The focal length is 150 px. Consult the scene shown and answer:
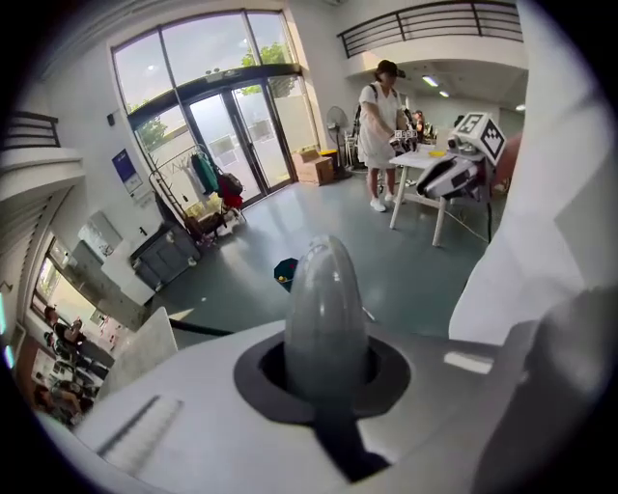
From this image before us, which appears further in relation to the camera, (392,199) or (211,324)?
(392,199)

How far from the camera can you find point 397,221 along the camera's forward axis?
1537 millimetres

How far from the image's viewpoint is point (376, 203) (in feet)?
5.741

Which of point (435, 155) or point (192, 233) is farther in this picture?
point (192, 233)

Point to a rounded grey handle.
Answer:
(326,314)

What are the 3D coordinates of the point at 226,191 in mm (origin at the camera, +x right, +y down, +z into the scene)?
(-1444, -922, 2143)

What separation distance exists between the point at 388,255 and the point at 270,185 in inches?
109.27

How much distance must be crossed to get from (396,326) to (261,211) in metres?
2.588

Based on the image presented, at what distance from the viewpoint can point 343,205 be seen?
203.4 centimetres

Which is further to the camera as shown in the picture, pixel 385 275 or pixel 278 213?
pixel 278 213

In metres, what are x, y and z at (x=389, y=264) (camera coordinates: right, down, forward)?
(0.666, 0.159, 1.180)

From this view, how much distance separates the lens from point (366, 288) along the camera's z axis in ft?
3.579

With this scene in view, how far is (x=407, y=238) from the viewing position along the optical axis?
1.321 metres

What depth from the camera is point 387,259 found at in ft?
4.021

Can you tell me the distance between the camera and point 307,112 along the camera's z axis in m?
2.583

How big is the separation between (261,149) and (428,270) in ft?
10.798

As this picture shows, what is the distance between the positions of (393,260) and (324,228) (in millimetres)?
872

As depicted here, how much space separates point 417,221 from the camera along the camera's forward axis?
1.452m
